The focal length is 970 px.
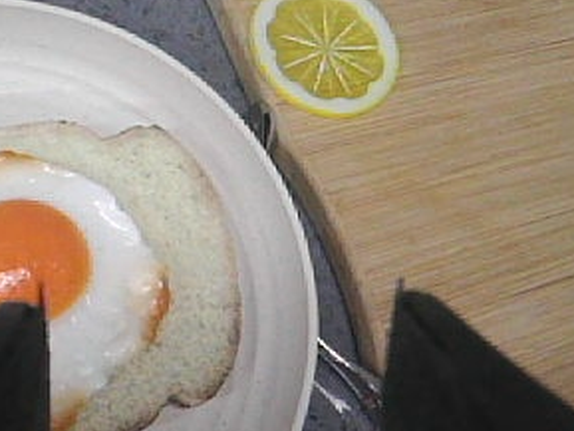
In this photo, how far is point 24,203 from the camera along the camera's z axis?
0.937ft

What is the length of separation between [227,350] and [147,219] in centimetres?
4.7

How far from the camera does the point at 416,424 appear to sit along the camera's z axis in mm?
108

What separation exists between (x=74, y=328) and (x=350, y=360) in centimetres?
9.6

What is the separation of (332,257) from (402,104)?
6.7 centimetres

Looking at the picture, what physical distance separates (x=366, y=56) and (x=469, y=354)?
27.1cm

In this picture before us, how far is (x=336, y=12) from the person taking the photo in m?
0.367

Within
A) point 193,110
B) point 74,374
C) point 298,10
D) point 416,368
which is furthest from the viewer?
point 298,10

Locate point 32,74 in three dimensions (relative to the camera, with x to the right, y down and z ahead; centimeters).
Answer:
(-8.7, -4.8, 32.6)

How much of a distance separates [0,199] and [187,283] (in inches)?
2.47

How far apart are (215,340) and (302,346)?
0.088 ft

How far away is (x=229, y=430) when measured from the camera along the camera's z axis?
11.90 inches

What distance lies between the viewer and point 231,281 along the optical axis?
309 millimetres

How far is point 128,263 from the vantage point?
0.295 m

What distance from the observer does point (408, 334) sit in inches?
4.41

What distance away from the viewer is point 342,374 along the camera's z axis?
1.065 ft

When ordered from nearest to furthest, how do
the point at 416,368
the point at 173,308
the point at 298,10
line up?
the point at 416,368 < the point at 173,308 < the point at 298,10

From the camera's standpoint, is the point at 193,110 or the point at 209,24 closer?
the point at 193,110

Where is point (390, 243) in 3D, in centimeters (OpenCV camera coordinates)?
(3.5, 0.9, 33.7)

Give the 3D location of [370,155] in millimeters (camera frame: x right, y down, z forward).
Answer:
(30, -21, 349)

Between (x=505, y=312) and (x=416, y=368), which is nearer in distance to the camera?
(x=416, y=368)

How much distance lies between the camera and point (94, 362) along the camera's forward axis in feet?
0.922
